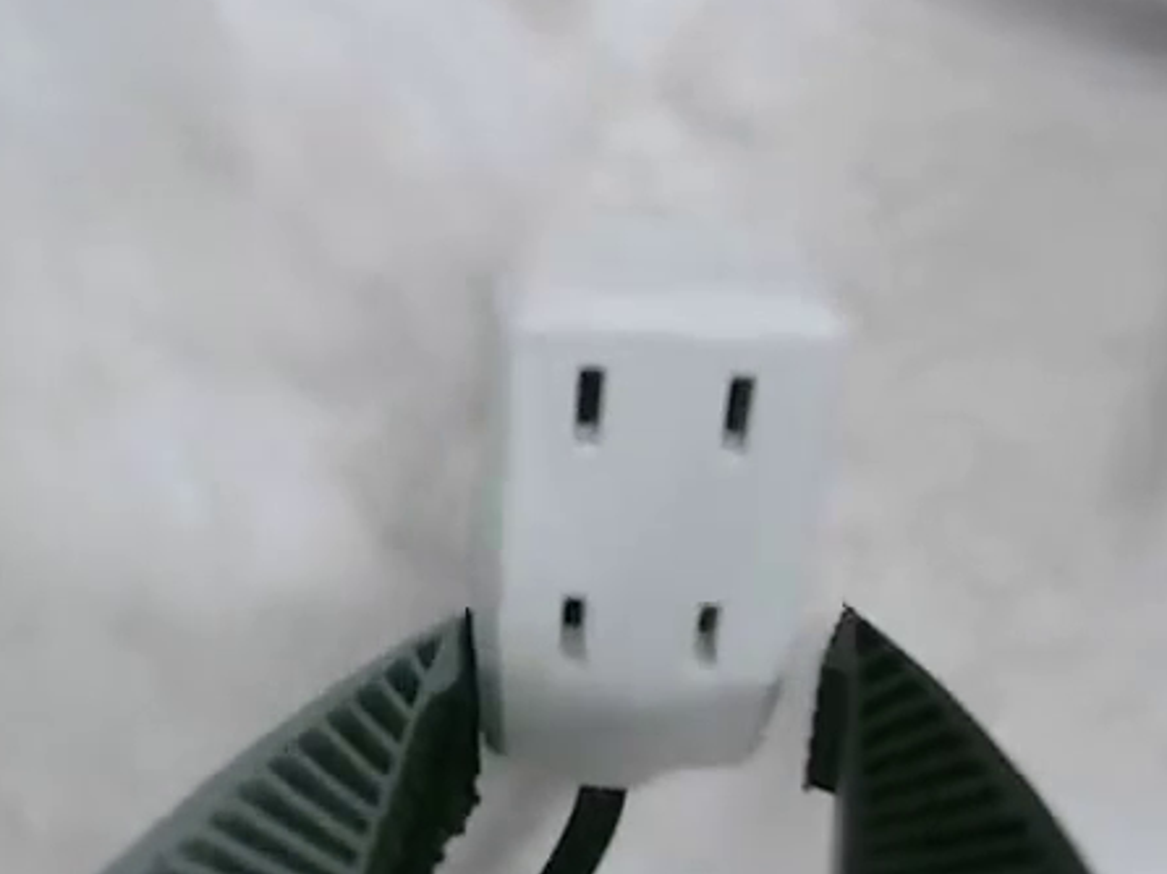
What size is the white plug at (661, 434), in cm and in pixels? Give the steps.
Real size ≈ 5.3 cm
Edge pixels: (632, 783), (679, 225)
Size in the image = √((679 − 632)² + (783 − 225)²) = 560 px
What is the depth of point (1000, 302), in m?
0.116
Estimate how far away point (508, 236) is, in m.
0.113
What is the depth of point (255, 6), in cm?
10.5
